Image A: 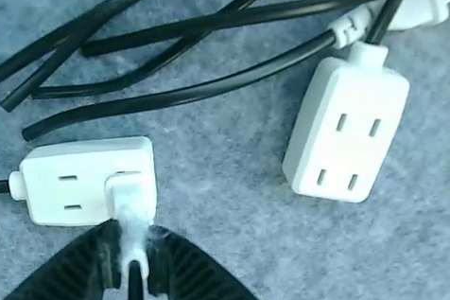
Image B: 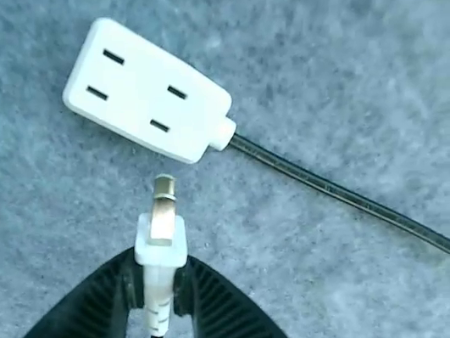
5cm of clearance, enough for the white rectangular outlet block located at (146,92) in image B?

Yes

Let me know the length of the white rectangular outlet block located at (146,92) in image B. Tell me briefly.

Probably 5.6cm.

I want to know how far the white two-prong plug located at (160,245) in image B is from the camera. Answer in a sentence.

That's 11.4cm.

